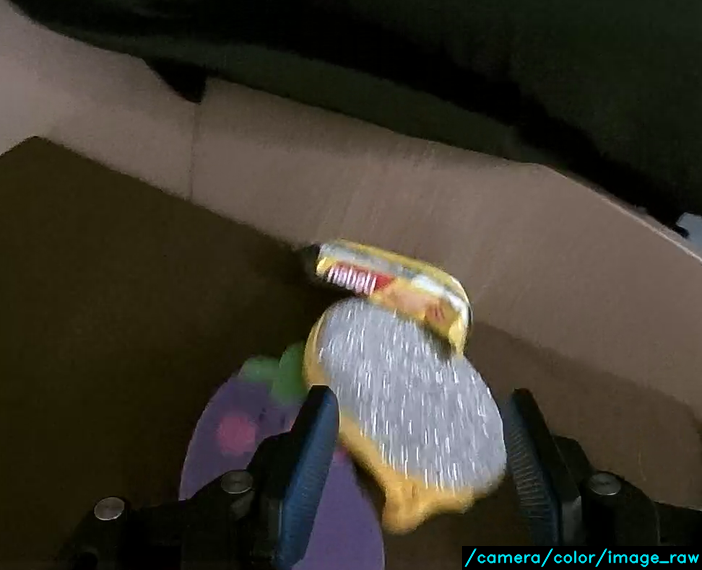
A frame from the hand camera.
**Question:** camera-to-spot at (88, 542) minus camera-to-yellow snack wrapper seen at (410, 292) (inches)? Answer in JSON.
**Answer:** {"value_in": -6.0}

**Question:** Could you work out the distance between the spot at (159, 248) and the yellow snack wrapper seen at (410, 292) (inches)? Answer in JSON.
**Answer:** {"value_in": 5.8}

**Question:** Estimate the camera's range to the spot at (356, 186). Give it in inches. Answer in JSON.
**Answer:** {"value_in": 9.7}

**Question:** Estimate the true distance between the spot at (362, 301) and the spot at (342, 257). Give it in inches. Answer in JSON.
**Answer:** {"value_in": 0.9}

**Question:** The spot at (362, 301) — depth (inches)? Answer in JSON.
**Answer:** {"value_in": 8.1}

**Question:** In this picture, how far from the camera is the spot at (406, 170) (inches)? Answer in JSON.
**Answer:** {"value_in": 9.1}

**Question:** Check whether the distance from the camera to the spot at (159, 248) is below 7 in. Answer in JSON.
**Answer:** {"value": false}

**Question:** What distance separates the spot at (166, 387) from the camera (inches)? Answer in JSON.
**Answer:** {"value_in": 7.4}

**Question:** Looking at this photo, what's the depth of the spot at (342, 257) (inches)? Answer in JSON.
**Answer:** {"value_in": 8.3}

